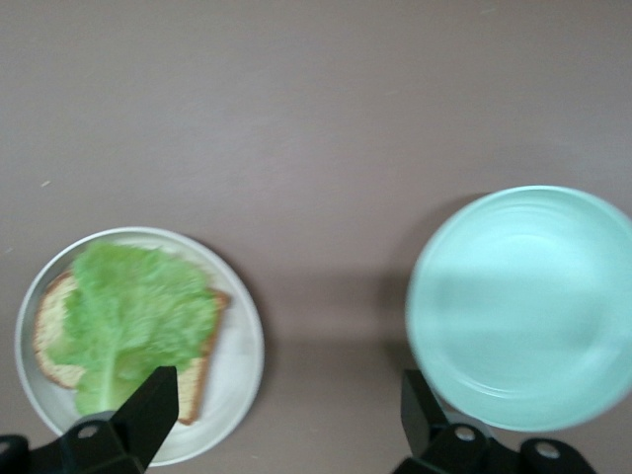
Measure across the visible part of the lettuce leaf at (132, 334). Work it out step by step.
Real span ≈ 13.3 cm
Edge pixels: (111, 409), (157, 249)
Span in pixels = sqrt((157 - 111)^2 + (409 - 249)^2) = 166 px
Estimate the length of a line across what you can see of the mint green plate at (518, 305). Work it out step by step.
Real span ≈ 19.7 cm
Edge pixels: (519, 188), (519, 430)
Span in pixels = 430 - 188 = 242 px
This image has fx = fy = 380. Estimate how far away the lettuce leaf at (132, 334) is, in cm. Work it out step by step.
Distance = focal length * real span / span in pixels = 380 * 13.3 / 166 = 30.4 cm
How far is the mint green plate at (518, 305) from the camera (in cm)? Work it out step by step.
Distance = focal length * real span / span in pixels = 380 * 19.7 / 242 = 30.9 cm
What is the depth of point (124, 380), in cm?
30.4
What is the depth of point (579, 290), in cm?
32.0
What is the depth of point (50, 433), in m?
0.340
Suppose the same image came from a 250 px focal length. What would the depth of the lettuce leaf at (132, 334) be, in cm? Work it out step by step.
Distance = focal length * real span / span in pixels = 250 * 13.3 / 166 = 20.0 cm
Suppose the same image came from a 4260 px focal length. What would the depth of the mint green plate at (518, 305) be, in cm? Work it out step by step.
Distance = focal length * real span / span in pixels = 4260 * 19.7 / 242 = 346.8 cm
